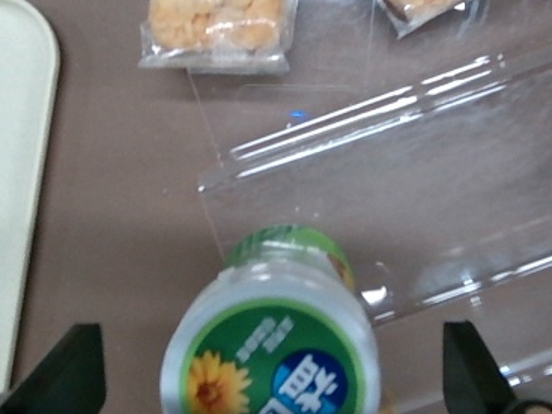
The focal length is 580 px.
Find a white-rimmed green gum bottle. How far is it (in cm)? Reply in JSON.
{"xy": [276, 377], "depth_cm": 14.1}
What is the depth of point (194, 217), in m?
0.312
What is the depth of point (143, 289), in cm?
31.2
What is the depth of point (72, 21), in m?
0.313
